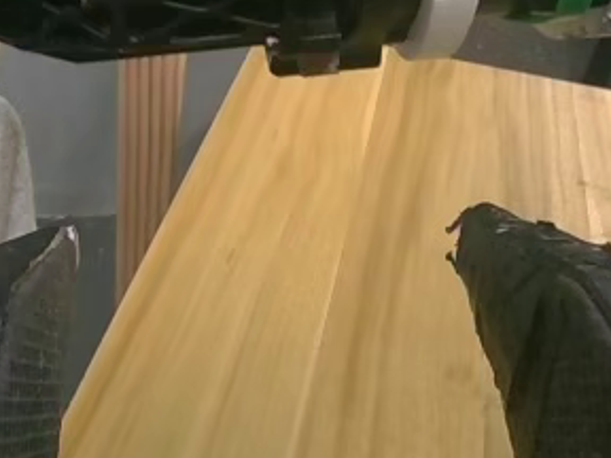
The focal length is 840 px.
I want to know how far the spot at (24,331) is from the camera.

About 74 millimeters

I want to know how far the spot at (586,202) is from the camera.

About 508 millimeters

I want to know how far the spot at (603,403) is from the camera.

About 74 millimeters

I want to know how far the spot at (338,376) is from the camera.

About 392 millimeters

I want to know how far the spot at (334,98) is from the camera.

About 572 millimeters

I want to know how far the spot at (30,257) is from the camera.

About 83 millimeters

